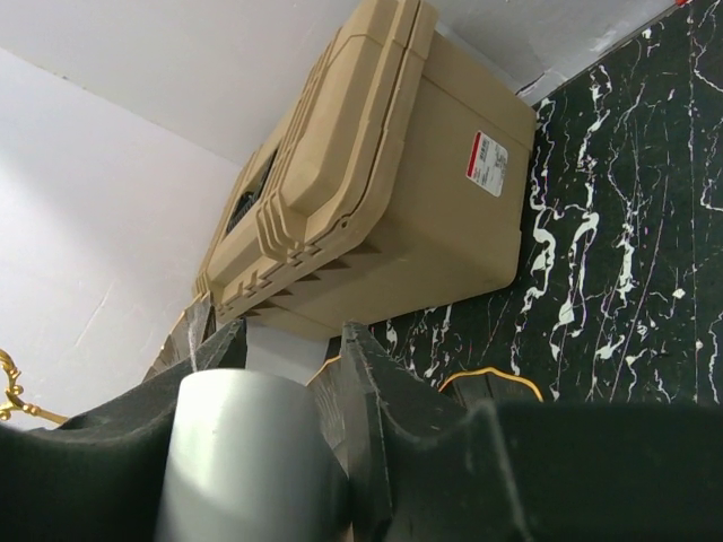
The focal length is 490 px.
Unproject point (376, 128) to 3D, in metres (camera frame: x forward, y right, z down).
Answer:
(0.368, 0.010, -0.106)

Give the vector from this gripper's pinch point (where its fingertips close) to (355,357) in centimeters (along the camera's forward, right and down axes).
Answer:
(-3.5, 2.0, 0.1)

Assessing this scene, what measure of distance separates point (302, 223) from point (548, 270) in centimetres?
20.6

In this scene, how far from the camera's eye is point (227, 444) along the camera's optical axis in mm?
75

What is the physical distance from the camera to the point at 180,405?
0.080 meters

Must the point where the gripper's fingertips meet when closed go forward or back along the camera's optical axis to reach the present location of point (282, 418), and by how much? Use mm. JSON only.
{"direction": "back", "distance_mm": 65}

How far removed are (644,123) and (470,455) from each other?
430 mm

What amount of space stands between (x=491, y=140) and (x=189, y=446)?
437mm

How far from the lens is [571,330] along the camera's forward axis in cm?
37.2

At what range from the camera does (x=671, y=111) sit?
1.244 feet

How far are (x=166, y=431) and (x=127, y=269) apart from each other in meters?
0.679

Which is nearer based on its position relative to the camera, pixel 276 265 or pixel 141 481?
pixel 141 481

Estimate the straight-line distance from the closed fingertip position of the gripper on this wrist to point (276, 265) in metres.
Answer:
0.308

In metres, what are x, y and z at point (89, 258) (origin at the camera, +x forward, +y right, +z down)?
(0.655, -0.383, -0.018)

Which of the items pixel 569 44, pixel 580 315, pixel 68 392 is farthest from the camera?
pixel 68 392

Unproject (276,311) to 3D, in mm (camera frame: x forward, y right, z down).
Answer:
(642, -115, 53)

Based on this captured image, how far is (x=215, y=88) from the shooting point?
26.35 inches

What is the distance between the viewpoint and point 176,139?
2.510 ft

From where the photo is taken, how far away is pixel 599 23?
1.556 ft

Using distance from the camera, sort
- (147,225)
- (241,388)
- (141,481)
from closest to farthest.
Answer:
(141,481) < (241,388) < (147,225)

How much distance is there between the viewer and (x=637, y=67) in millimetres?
430

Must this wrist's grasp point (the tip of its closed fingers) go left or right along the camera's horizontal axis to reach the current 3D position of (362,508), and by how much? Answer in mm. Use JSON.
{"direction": "right", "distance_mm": 22}

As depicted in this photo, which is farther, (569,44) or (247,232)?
(569,44)

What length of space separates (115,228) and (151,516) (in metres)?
0.707

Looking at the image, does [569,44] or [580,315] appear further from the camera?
[569,44]

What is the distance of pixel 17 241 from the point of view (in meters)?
0.614

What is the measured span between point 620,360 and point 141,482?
333 millimetres
